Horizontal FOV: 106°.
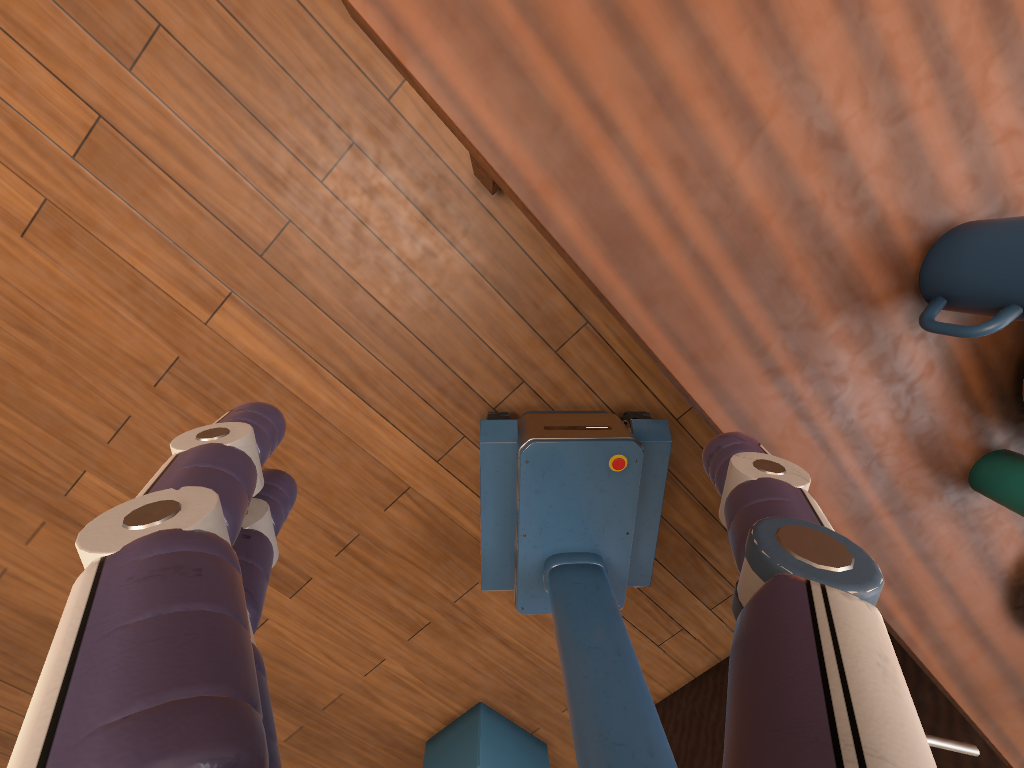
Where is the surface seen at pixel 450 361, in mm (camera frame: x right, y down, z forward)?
(-183, -67, 1157)

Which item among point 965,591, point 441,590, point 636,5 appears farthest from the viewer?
point 441,590

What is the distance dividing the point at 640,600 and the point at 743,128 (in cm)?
158.2

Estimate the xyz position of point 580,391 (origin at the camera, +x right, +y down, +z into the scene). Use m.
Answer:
(0.213, 0.023, 1.207)

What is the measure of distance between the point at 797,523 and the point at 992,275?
0.447m

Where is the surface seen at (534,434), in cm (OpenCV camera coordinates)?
(5.7, 12.9, 98.9)

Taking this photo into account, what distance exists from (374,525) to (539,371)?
77.3 cm

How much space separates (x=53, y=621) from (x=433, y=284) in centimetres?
183.4

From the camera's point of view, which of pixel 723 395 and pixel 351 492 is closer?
pixel 723 395

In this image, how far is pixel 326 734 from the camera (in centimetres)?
163.6

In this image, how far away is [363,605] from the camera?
1.430 meters

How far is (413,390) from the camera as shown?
1179mm

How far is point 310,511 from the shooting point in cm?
129.4

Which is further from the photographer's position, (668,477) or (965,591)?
(668,477)

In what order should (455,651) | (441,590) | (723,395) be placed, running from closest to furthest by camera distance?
(723,395) → (441,590) → (455,651)

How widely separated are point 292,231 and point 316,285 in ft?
0.474

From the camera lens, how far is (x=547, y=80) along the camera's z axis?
325mm

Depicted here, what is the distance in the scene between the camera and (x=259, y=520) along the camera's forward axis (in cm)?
9.9

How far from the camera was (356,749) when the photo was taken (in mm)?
1674

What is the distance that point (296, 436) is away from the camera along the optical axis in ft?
3.963

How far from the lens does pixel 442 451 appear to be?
1248 mm

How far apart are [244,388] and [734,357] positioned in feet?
4.165
